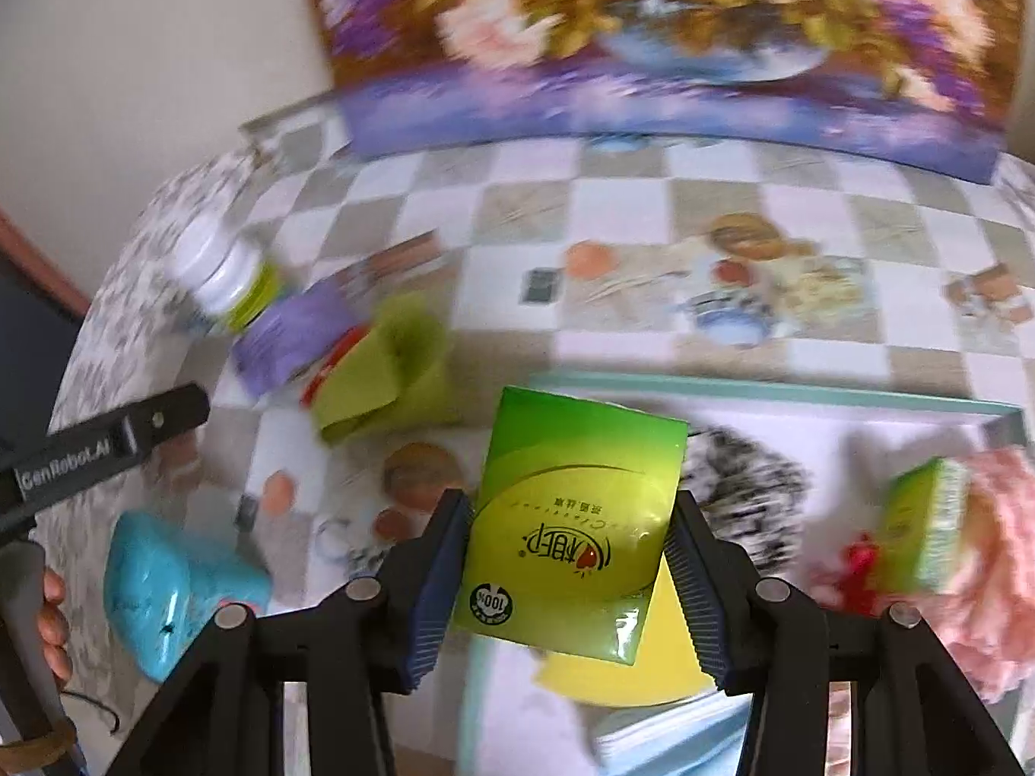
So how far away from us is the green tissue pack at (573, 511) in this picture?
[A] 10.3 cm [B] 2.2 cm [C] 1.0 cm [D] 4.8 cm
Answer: [A]
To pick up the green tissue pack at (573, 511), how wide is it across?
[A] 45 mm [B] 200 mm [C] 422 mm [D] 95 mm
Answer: [A]
